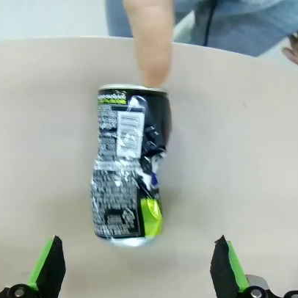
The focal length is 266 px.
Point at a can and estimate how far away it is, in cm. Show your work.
Location: (129, 172)
Edges: (123, 244), (136, 86)
Apparent size = √((136 - 123)² + (244 - 86)²) = 159 px
True size ≈ 10.3 cm
Distance = focal length × true size / apparent size = 266 × 10.3 / 159 = 17.2 cm
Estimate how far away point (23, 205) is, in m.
0.217
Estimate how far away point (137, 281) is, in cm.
23.2
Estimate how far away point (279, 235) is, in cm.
23.2
